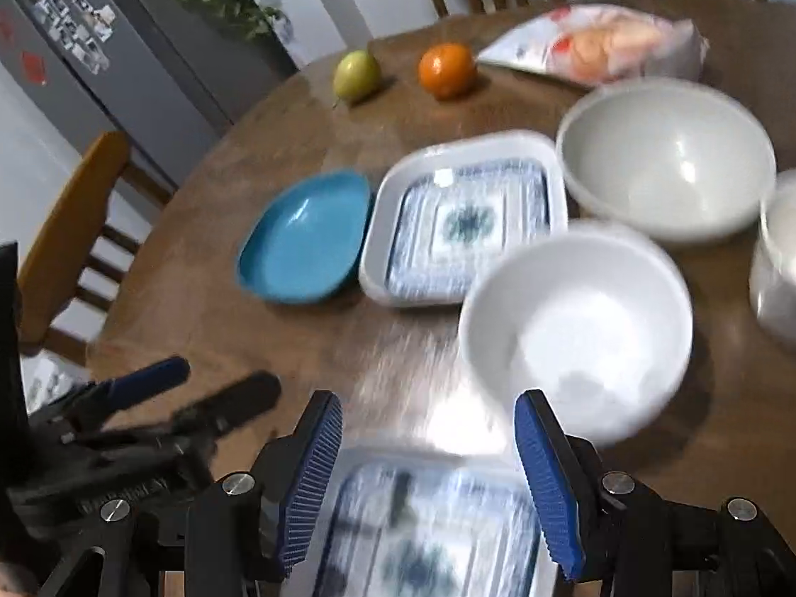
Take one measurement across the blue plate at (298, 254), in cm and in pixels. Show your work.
True size ≈ 12.9 cm
Edge pixels: (271, 301), (350, 170)
Apparent size = √((350 − 271)² + (301 − 170)²) = 153 px
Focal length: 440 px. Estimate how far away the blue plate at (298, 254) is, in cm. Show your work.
Depth = focal length × true size ÷ apparent size = 440 × 12.9 ÷ 153 = 37.1 cm
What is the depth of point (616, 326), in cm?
23.0
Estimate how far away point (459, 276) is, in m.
0.294
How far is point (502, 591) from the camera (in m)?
0.178
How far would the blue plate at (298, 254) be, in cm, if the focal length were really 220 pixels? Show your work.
Depth = focal length × true size ÷ apparent size = 220 × 12.9 ÷ 153 = 18.5 cm
